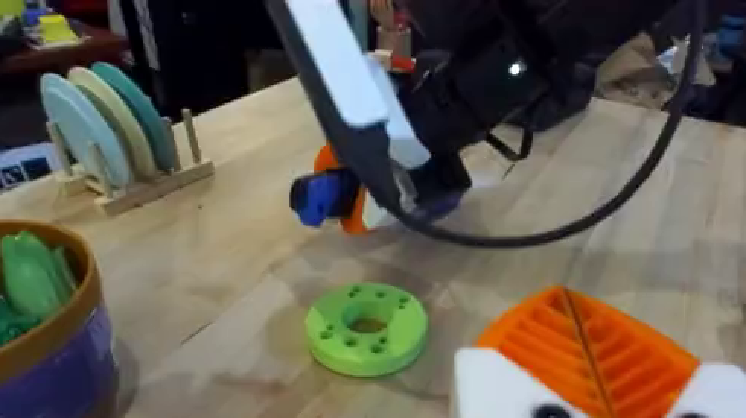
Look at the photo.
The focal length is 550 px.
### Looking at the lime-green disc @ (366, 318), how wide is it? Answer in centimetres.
approx. 9 centimetres

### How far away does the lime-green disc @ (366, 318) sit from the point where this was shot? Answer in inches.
approx. 17 inches

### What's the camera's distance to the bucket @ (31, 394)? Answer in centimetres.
approx. 27 centimetres

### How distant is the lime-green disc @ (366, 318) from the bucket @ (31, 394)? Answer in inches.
approx. 8 inches

